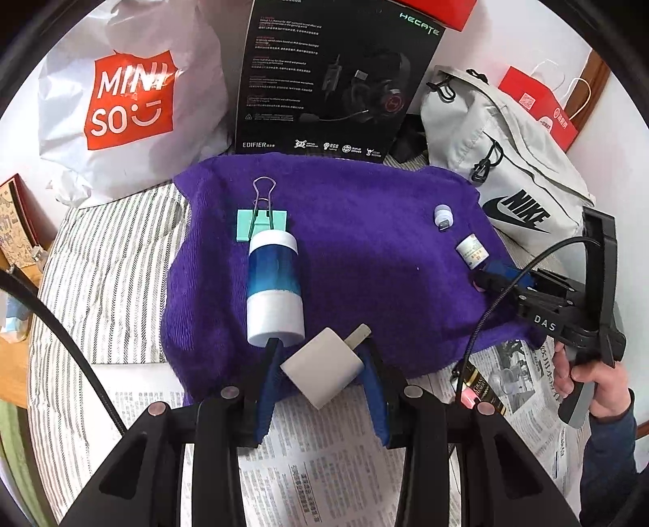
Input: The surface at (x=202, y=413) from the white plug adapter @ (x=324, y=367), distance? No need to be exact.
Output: Measured in 3D, the distance from the surface at (x=202, y=413) to the white plug adapter @ (x=324, y=367) is 5 centimeters.
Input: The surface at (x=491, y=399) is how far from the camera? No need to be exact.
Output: The camera is separated from the surface at (x=491, y=399) by 17 centimeters.
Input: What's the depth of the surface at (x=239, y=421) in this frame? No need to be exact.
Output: In this image, the depth of the surface at (x=239, y=421) is roughly 7 centimeters.
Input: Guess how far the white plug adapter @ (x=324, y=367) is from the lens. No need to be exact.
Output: The distance between the lens and the white plug adapter @ (x=324, y=367) is 10 centimeters.
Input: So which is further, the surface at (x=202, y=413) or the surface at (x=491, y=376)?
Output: Depth comparison of the surface at (x=202, y=413) and the surface at (x=491, y=376): the farther is the surface at (x=491, y=376).
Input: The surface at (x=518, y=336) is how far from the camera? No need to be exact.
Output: The depth of the surface at (x=518, y=336) is 21 centimeters.
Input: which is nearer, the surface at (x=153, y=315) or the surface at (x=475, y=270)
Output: Comparing the surface at (x=153, y=315) and the surface at (x=475, y=270), the smaller distance from the camera belongs to the surface at (x=153, y=315).
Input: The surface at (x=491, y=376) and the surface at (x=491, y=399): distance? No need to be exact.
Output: The direct distance between the surface at (x=491, y=376) and the surface at (x=491, y=399) works out to 3 centimeters.
